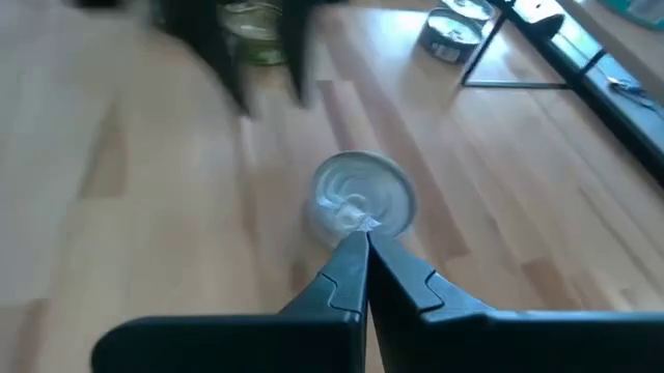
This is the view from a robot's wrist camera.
- measured depth of the tin seen at column 358, row 197: 265mm.
- the spot at pixel column 609, row 84 depth estimate: 498mm.
- distance camera to the spot at pixel column 45, row 281: 207mm.
- the tin seen at column 358, row 197 to the spot at pixel column 609, row 84 straight line: 482mm.
- the spot at pixel column 580, row 212 observed depth: 358mm.
- the spot at pixel column 407, row 144 observed depth: 355mm.
- the spot at pixel column 410, row 102 depth estimate: 398mm.
